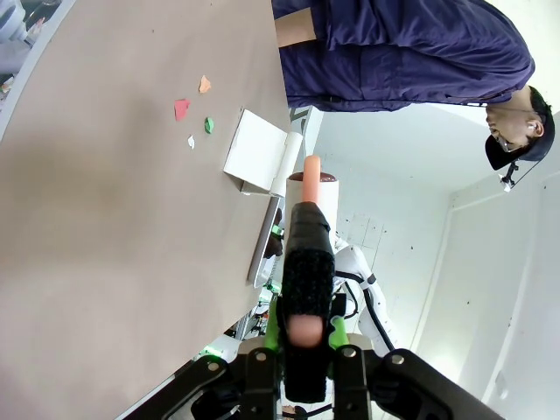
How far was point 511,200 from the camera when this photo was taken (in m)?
2.320

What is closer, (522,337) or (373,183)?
(522,337)

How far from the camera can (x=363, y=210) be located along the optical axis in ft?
12.746

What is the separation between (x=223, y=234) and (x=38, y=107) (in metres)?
0.437

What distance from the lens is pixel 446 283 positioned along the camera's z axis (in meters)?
3.211

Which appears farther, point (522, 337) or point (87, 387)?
point (522, 337)

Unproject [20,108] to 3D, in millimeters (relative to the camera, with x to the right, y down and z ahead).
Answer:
(-133, -54, 117)

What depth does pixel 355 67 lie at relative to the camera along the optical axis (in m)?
0.700

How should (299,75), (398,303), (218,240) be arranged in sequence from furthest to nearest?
(398,303) → (299,75) → (218,240)

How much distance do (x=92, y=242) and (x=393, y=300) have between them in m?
3.905

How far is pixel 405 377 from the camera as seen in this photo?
85mm

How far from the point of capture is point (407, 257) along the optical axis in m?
3.698

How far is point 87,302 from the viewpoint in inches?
8.49

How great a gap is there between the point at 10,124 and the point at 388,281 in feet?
13.030

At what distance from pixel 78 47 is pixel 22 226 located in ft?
0.355

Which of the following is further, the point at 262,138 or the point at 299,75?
the point at 299,75

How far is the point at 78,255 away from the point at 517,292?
2665mm

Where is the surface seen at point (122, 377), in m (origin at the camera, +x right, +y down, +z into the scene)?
(-0.176, 0.182, 0.292)

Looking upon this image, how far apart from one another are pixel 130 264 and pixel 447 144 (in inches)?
123.36

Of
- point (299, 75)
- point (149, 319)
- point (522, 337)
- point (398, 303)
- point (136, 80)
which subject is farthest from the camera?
point (398, 303)

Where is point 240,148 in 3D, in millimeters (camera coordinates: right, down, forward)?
(-59, -99, 462)

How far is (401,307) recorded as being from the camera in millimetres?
3613

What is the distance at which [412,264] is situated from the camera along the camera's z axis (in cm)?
367.0
